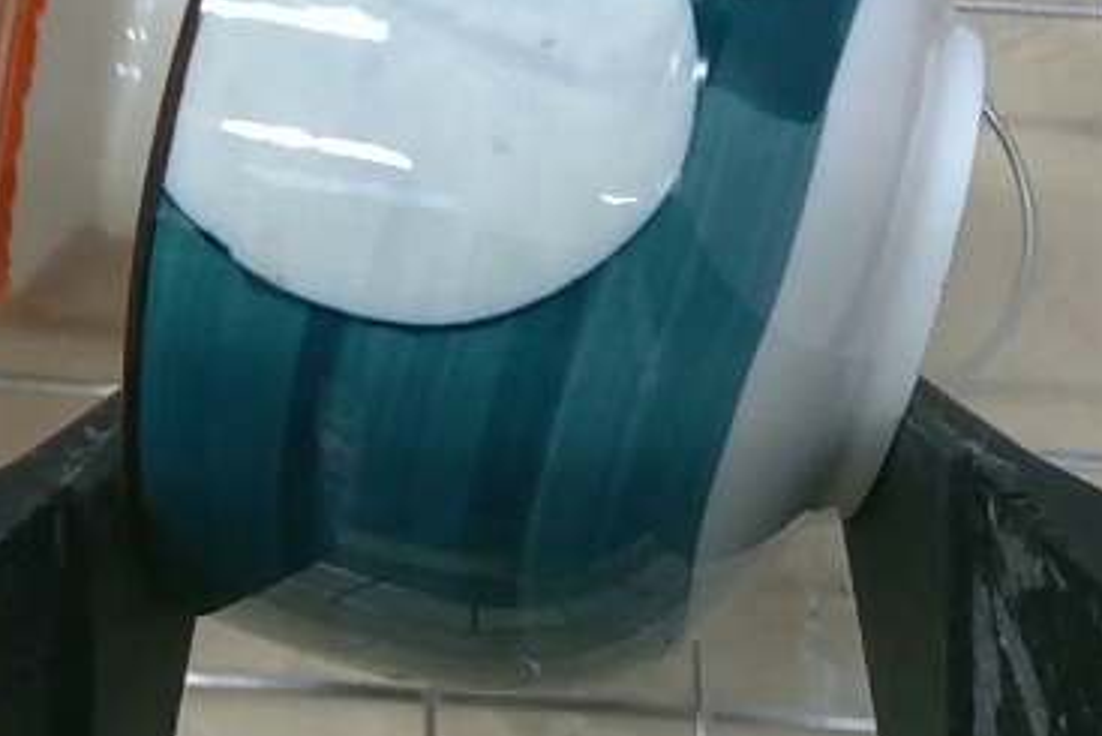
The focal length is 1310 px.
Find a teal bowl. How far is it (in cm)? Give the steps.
Position in the image: (566, 145)
Edge pixels: (173, 69), (941, 288)
Size in pixels = sqrt((941 - 173)**2 + (288 - 69)**2) = 799 px
Actual size ~ 6.3 cm
Depth = focal length * actual size / size in pixels = 1310 * 6.3 / 799 = 10.3 cm
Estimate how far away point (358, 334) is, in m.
0.095
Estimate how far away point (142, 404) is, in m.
0.100
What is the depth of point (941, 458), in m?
0.105
